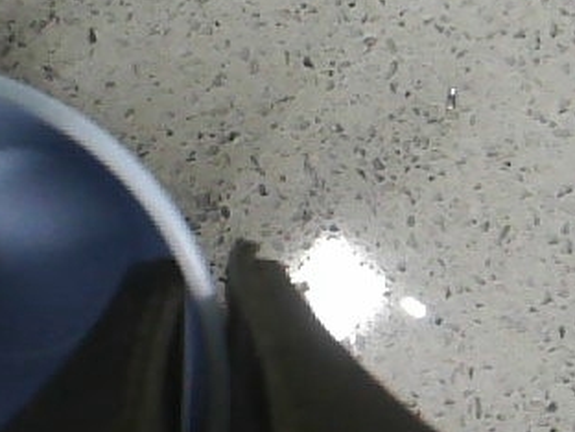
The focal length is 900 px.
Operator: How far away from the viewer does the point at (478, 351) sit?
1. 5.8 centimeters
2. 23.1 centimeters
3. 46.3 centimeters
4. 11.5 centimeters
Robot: 2
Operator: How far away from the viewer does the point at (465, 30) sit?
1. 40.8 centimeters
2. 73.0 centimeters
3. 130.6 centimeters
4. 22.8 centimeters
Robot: 4
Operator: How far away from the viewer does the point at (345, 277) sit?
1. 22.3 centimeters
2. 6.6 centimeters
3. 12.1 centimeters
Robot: 1
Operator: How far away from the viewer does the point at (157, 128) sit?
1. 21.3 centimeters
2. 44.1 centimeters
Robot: 1
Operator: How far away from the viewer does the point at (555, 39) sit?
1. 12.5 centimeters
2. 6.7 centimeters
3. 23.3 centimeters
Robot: 3
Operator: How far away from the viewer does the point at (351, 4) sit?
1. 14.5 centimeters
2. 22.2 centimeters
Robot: 2
